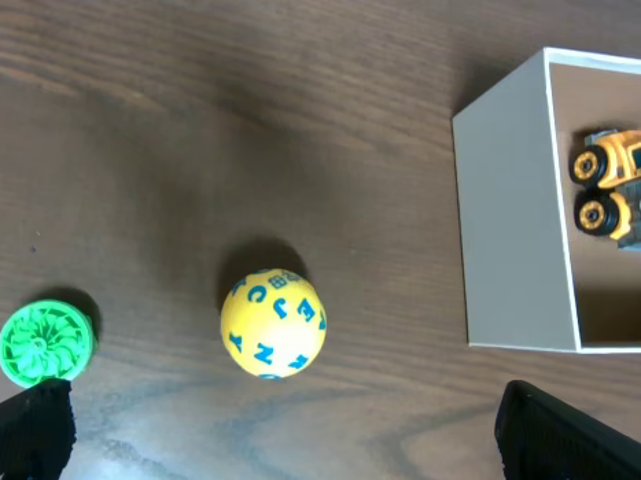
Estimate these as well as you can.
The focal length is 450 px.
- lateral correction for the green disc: left
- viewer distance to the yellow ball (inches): 9.8
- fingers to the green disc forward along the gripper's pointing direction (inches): 5.4
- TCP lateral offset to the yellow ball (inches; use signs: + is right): -0.1
